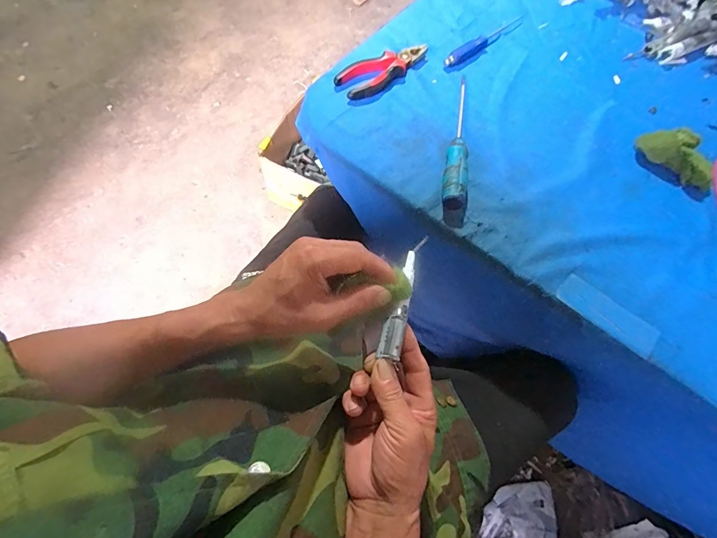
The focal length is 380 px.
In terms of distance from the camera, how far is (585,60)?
615 mm

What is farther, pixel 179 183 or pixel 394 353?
pixel 179 183

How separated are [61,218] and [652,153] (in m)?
1.421

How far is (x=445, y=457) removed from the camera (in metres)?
0.447

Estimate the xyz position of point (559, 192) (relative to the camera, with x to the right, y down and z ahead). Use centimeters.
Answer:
(26.4, -10.0, 49.6)

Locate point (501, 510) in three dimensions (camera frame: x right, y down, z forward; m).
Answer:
(0.331, 0.560, 0.872)

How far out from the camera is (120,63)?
1414 millimetres

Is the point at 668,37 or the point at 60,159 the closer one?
the point at 668,37

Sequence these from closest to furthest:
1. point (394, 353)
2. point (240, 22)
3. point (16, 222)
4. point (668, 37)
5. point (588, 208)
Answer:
point (394, 353)
point (588, 208)
point (668, 37)
point (16, 222)
point (240, 22)

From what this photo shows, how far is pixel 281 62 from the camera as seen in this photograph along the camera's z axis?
4.716ft

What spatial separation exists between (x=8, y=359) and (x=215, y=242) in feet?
2.908

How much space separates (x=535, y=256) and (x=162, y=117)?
1335 millimetres

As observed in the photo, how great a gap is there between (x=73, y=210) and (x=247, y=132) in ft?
1.939

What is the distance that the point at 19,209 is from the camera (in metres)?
1.125

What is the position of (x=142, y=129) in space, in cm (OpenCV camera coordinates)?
(-73.4, -47.2, 127.8)

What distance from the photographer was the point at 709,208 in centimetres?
50.4

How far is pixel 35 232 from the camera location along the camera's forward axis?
3.628ft

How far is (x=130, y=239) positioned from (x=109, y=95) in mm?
651

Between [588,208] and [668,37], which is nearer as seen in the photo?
[588,208]

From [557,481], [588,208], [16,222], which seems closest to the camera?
[588,208]

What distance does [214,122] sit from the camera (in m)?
1.340

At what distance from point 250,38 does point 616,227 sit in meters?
1.521

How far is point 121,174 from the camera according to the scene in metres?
1.211
